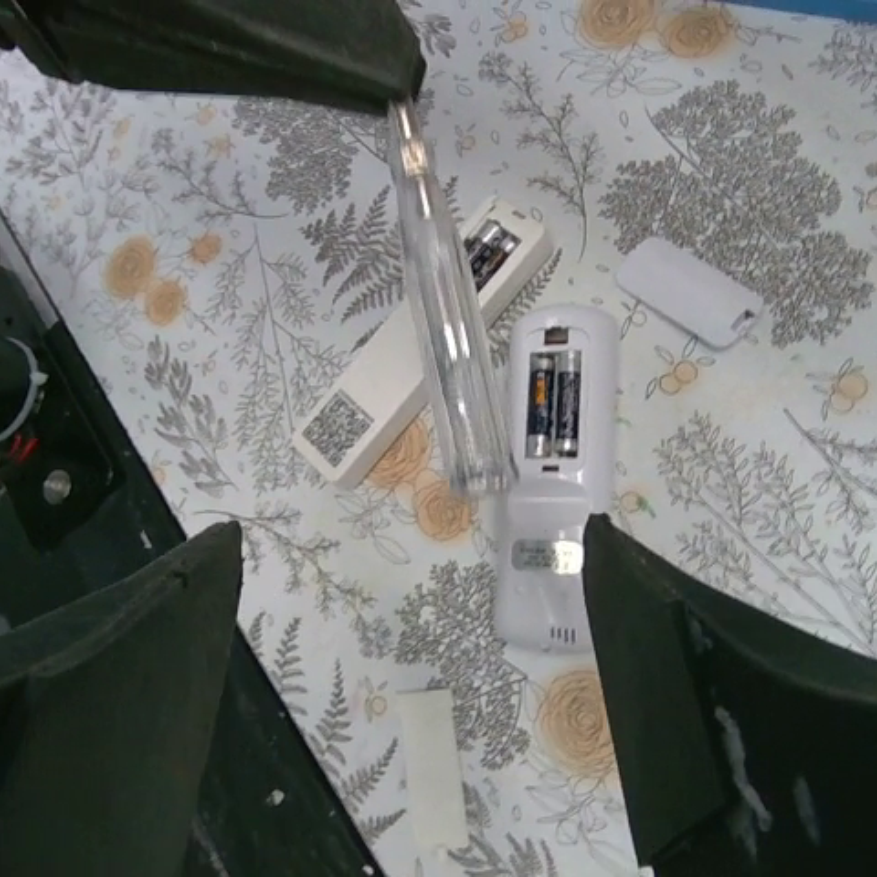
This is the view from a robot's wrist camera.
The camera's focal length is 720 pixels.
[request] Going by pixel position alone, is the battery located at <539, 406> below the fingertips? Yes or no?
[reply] No.
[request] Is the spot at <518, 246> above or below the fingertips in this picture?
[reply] In the picture, the spot at <518, 246> is above the fingertips.
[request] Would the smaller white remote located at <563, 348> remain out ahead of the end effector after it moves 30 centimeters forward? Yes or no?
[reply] no
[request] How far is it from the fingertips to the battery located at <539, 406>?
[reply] The straight-line distance between the gripper tips and the battery located at <539, 406> is 15.8 centimeters.
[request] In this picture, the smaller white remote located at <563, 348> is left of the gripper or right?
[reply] To grasp the smaller white remote located at <563, 348>, the jaws have to slide right.
